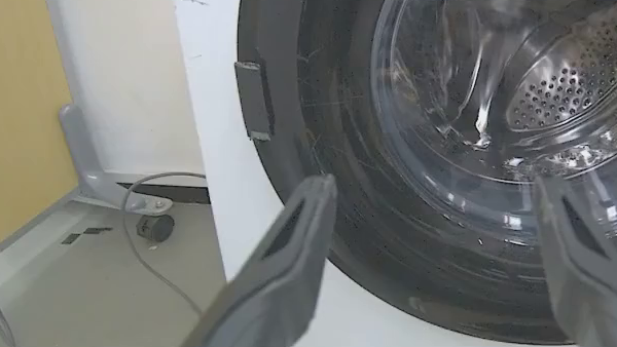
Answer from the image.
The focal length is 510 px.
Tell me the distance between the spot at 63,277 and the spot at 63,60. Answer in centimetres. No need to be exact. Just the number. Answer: 41
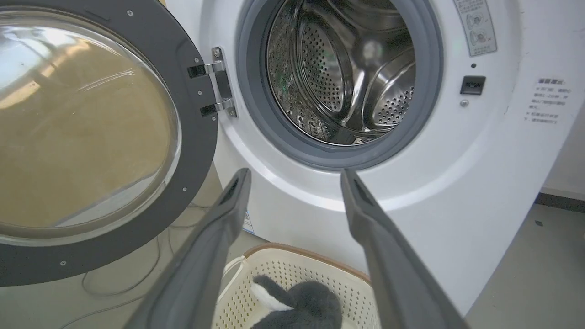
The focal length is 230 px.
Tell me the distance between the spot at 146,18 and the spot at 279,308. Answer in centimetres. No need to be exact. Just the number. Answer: 54
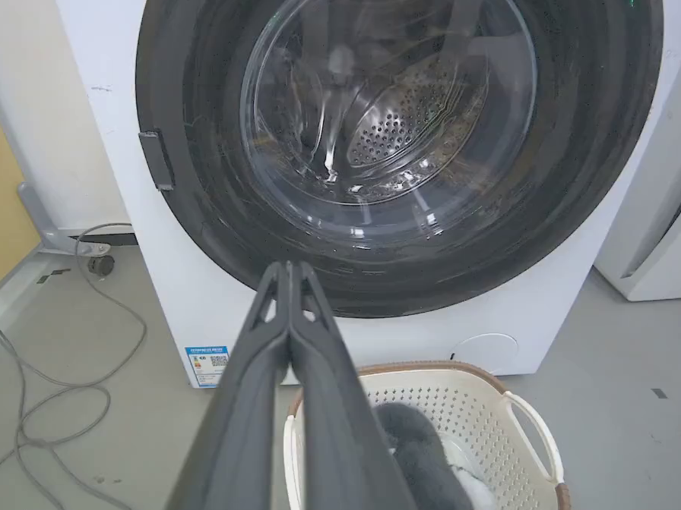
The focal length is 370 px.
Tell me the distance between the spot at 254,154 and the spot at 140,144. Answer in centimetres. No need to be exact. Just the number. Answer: 13
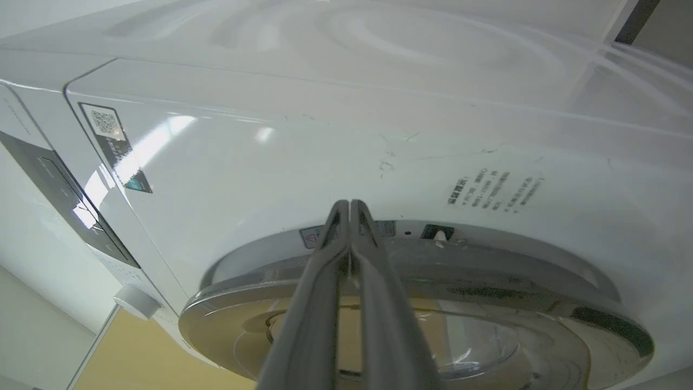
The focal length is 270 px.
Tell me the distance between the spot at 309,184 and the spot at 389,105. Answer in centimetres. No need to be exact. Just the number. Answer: 7
